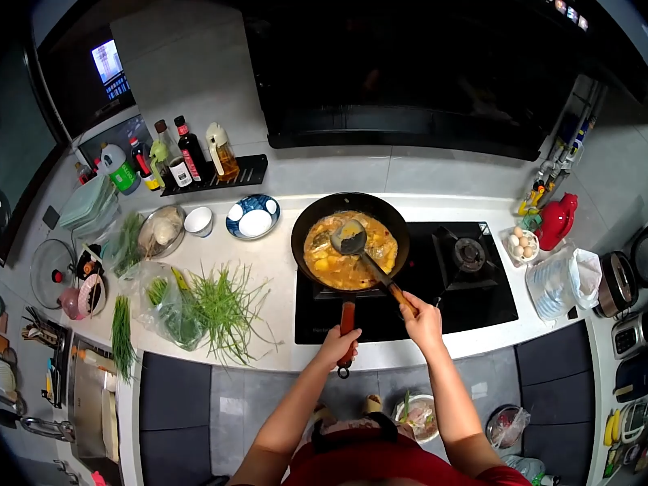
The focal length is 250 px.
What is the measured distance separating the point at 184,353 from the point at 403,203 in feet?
3.085

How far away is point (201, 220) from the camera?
0.872 metres

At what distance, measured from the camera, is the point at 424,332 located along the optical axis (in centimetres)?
40.2

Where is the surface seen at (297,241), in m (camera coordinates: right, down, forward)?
(-0.075, -0.003, 0.703)

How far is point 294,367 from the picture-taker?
64.8 centimetres

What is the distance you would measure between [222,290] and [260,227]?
10.89 inches

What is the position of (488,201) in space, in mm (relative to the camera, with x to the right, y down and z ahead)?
(712, -183, 899)

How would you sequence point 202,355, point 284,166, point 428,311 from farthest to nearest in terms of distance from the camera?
1. point 284,166
2. point 202,355
3. point 428,311

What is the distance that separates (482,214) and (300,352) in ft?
2.981

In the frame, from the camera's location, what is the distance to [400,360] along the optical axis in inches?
24.85

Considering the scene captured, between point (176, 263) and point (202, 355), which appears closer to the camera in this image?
point (202, 355)

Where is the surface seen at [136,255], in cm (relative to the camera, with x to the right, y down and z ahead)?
(-75.3, 4.8, 79.5)

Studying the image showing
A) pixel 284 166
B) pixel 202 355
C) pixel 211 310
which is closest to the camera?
pixel 202 355

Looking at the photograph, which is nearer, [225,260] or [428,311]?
[428,311]

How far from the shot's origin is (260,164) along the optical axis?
770mm

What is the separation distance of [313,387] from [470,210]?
913mm

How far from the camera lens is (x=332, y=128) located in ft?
2.039

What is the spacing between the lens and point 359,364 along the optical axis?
2.085 feet

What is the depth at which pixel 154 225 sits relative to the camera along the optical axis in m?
0.901

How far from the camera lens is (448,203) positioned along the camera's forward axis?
0.906m

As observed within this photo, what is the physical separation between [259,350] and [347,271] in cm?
35.4

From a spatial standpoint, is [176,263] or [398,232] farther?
[176,263]

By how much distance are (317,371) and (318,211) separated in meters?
0.485
